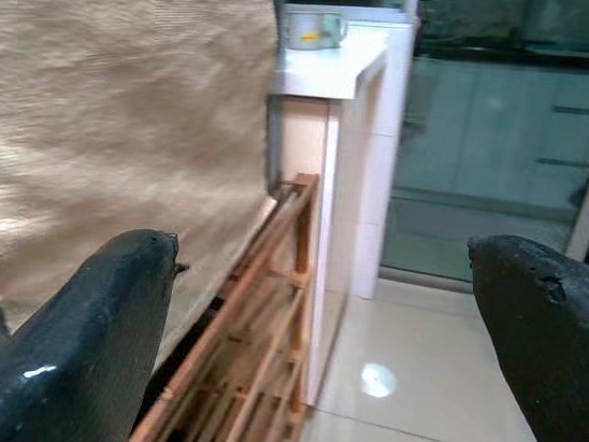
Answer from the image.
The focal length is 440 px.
1. Tell me the distance between the surface at (94, 45) and the surface at (325, 381).
39.3 inches
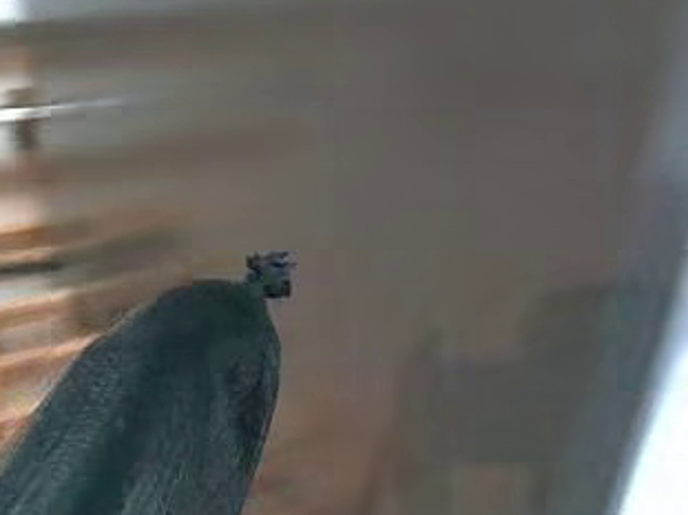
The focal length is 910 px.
2. Tell me the distance between the surface at (23, 275) and the surface at (611, 116).
17.5 inches
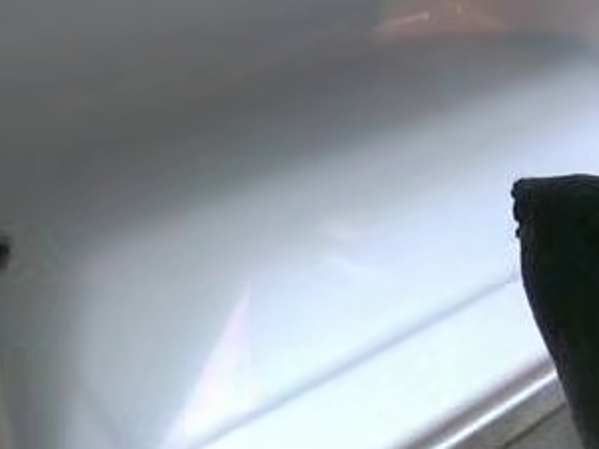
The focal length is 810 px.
3. Tell me the distance between the surface at (298, 418) and the surface at (362, 186).
4.9 inches
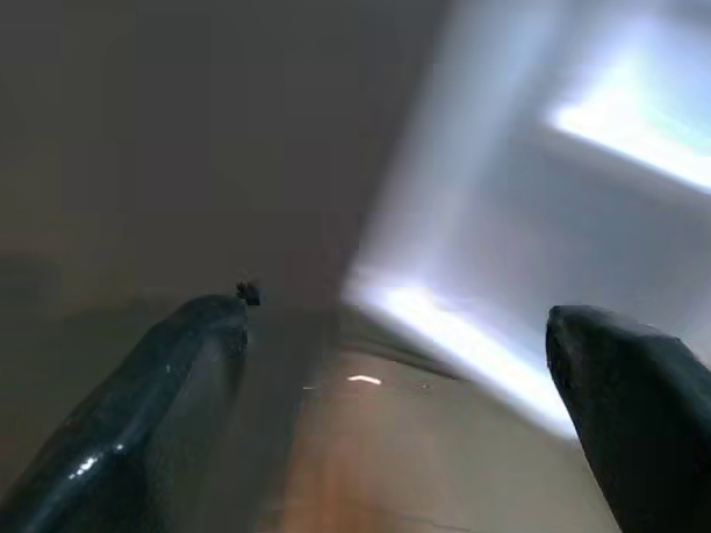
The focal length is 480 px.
4. Tell me the distance between the surface at (704, 371) and the surface at (214, 408).
3.0 inches
